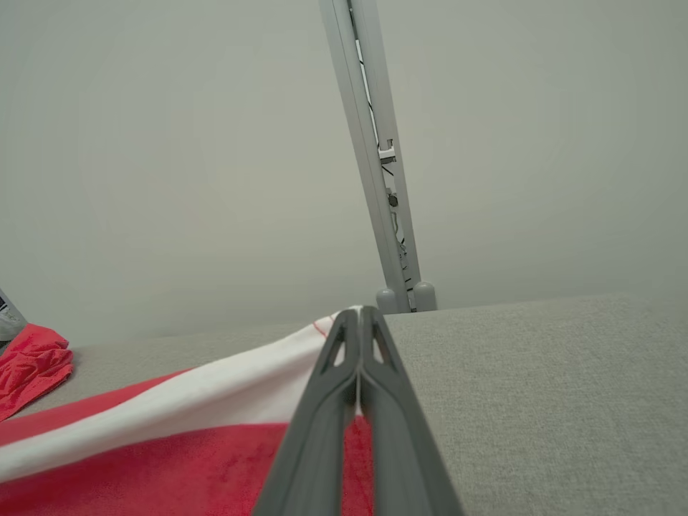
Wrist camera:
The distance between the lens and the point at 319,183 is 595 millimeters.
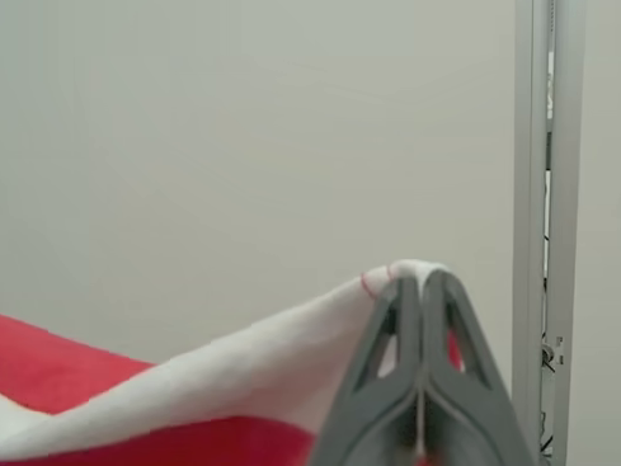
The distance between the lens and the point at 174,53 is 846 millimeters.
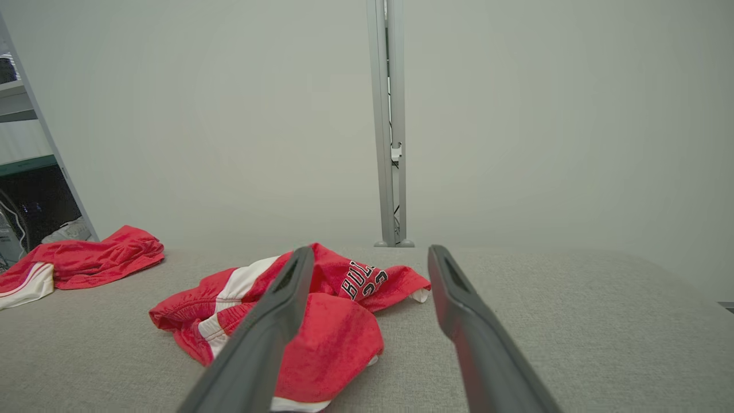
The distance between the lens and the point at 628,223 is 650 millimeters.
